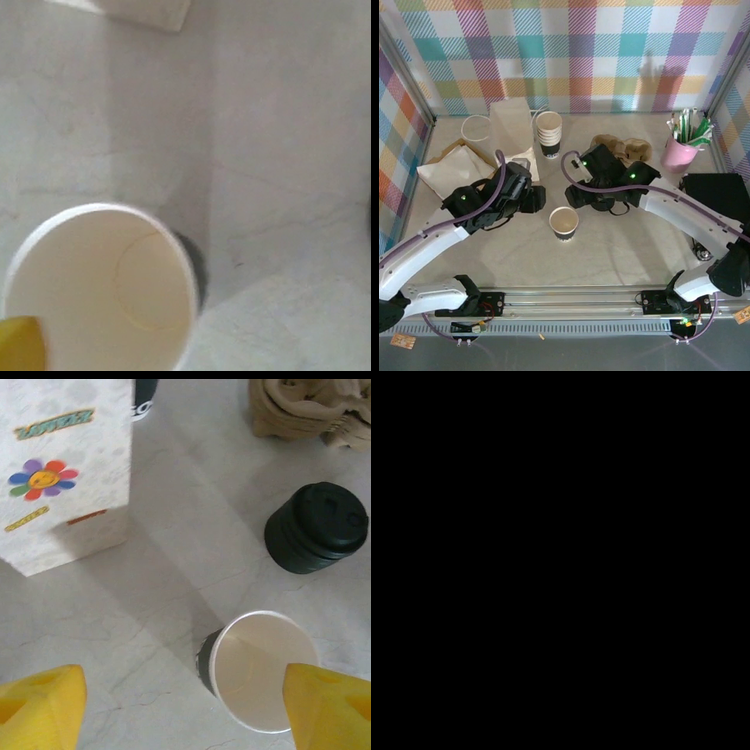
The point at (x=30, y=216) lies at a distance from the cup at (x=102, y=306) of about 90 millimetres.
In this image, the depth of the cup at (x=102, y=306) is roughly 290 millimetres.
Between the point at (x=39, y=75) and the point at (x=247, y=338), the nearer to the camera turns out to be the point at (x=247, y=338).
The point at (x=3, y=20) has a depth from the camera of 356 millimetres.
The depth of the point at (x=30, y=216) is 335 millimetres.
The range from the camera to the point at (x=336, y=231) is 290 millimetres.
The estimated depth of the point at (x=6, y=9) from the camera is 356 millimetres.
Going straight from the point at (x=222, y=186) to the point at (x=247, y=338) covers 98 millimetres.
